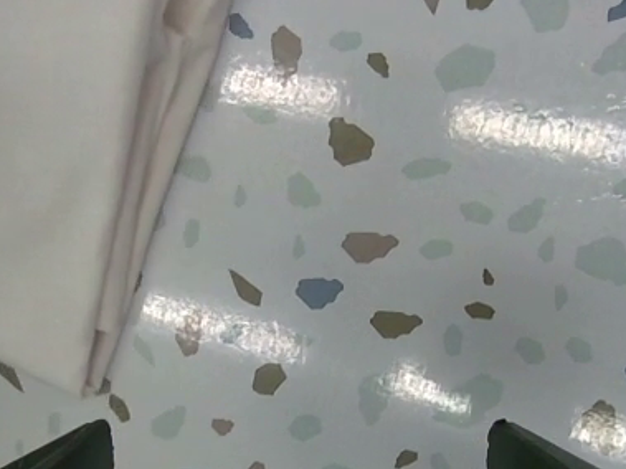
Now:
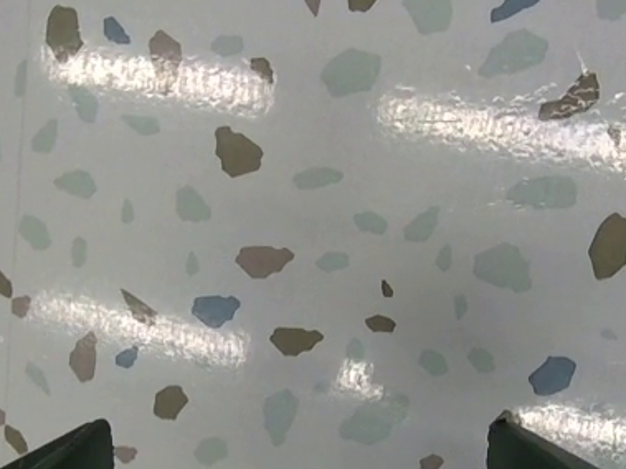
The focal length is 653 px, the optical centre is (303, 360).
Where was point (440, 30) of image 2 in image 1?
[555, 28]
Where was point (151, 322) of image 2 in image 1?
[256, 302]
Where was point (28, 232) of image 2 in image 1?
[145, 212]
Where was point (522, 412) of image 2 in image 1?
[615, 403]
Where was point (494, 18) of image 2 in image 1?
[611, 17]
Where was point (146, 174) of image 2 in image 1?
[260, 161]
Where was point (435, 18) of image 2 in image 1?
[551, 17]
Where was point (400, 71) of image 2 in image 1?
[514, 68]
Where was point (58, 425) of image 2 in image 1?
[160, 396]
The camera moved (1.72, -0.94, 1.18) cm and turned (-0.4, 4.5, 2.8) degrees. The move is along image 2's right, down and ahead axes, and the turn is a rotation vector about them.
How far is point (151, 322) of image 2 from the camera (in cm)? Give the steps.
Match in image 1: (256, 302)
Lens distortion: small
Without the rotation = (256, 302) rotated by (0.4, -4.5, -2.8) degrees = (201, 301)
Disparity in x = 201 - 151 = 50 px
Pixels from centre = 201 - 303 = -102 px
Depth = (focal length * move right - pixels from centre * move ahead) / disparity = (653 * 1.72 - (-102) * 1.18) / 50 = (1123.16 - (-120.36)) / 50 = 1243.52 / 50 = 24.9 cm
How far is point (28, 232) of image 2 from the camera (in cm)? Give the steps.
Match in image 1: (145, 212)
Lens distortion: small
Without the rotation = (145, 212) rotated by (0.4, -4.5, -2.8) degrees = (82, 213)
Disparity in x = 82 - 28 = 54 px
Pixels from centre = 82 - 303 = -221 px
Depth = (focal length * move right - pixels from centre * move ahead) / disparity = (653 * 1.72 - (-221) * 1.18) / 54 = (1123.16 - (-260.78)) / 54 = 1383.94 / 54 = 25.6 cm
